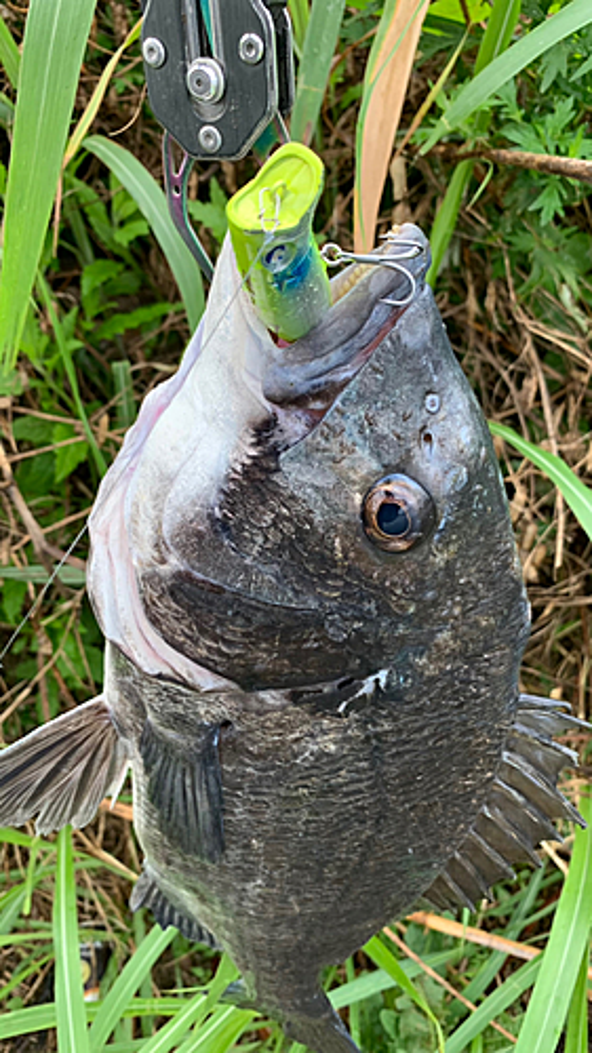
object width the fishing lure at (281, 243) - 2 centimeters
